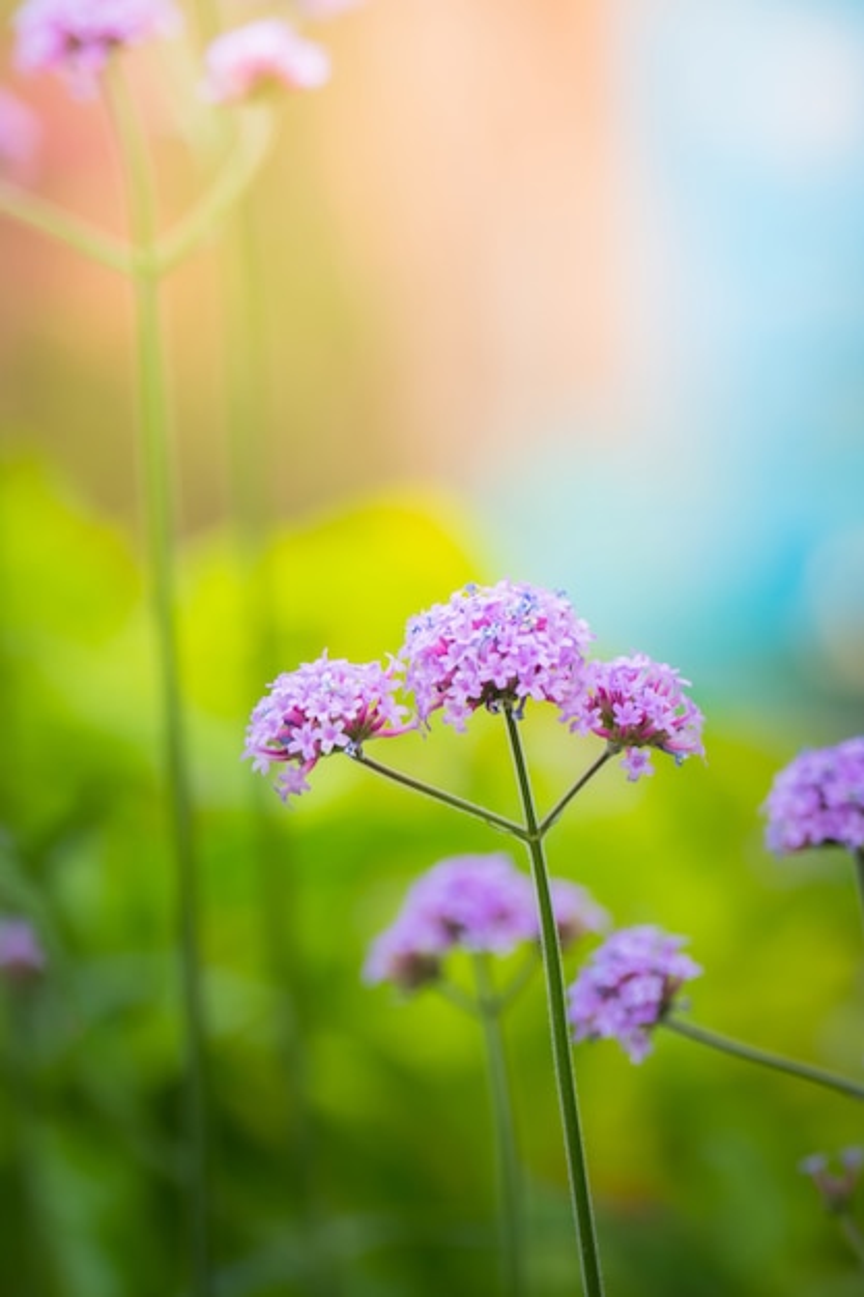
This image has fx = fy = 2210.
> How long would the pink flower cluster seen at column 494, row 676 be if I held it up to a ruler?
5.2cm
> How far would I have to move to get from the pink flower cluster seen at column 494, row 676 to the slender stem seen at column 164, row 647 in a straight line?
12.5cm
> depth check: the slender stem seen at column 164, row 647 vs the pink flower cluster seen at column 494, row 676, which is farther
The slender stem
